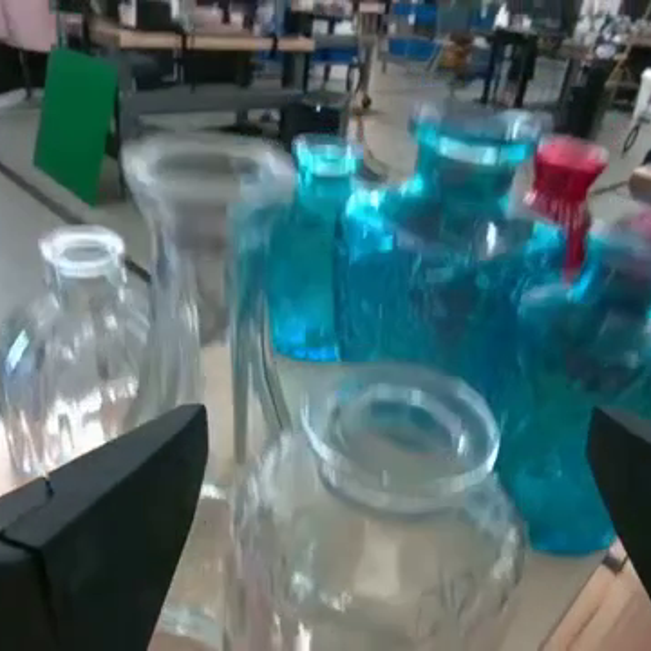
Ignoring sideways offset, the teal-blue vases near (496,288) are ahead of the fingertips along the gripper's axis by ten centimetres.
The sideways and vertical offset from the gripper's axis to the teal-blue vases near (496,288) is four centimetres to the right and zero centimetres up.
